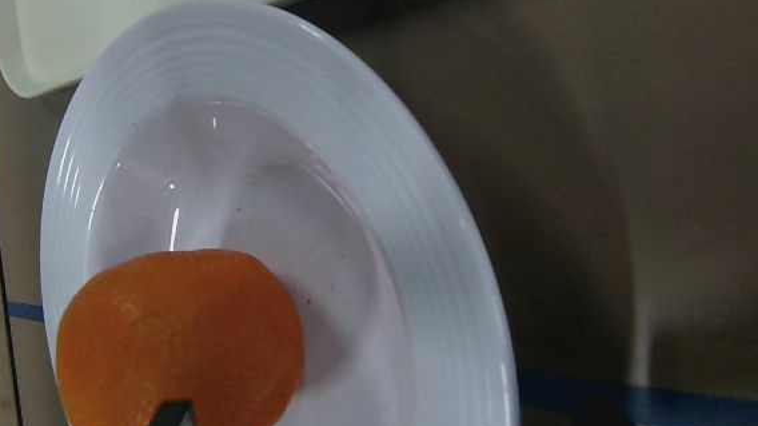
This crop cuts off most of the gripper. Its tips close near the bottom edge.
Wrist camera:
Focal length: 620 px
[request] From the hand camera, give the round plate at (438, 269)'s vertical offset from the gripper centerline.
[reply] up: 0.039 meters
[request] how much further forward from the fingertips to the orange
[reply] 0.010 meters
[request] Where do I need to move, side to side and up and down, to be pointing at the orange?
[reply] left: 0.054 meters, up: 0.011 meters
[request] Where does the round plate sit laterally compared with the fingertips?
[reply] right: 0.013 meters
